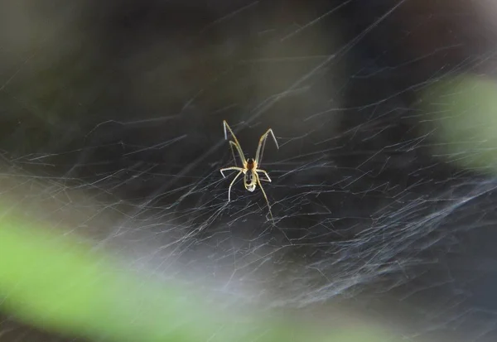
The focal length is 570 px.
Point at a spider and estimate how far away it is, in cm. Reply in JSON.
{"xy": [248, 164], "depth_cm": 7.7}
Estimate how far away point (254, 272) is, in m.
0.086
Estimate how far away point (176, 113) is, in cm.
6.9
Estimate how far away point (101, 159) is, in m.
0.070
